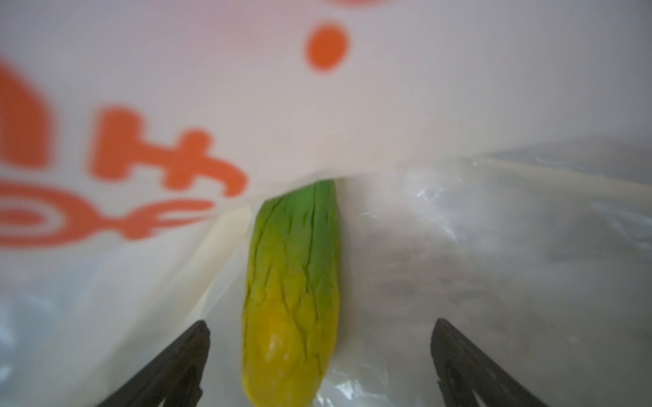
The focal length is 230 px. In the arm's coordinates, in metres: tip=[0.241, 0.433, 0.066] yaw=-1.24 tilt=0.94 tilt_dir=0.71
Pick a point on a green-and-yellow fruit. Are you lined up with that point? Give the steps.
Green-and-yellow fruit: at (293, 282)
Spot straight below the gripper: (340, 325)
Gap right in the image ≈ -0.016 m
Gap up in the image ≈ 0.019 m
Image right, in the arm's axes = (cos(yaw), sin(yaw)) = (cos(-1.24), sin(-1.24)) = (0.325, -0.946)
Image up, in the arm's axes = (-sin(yaw), cos(yaw)) = (0.946, 0.325)
Move = gap right × image right + gap up × image up = -0.016 × (0.325, -0.946) + 0.019 × (0.946, 0.325) = (0.013, 0.021) m
New position = tip + move = (0.241, 0.433) + (0.013, 0.021) = (0.254, 0.454) m
Distance to move = √(0.013² + 0.021²) = 0.025 m
Lined up (within 0.02 m)? 0.025 ≥ 0.02, so no
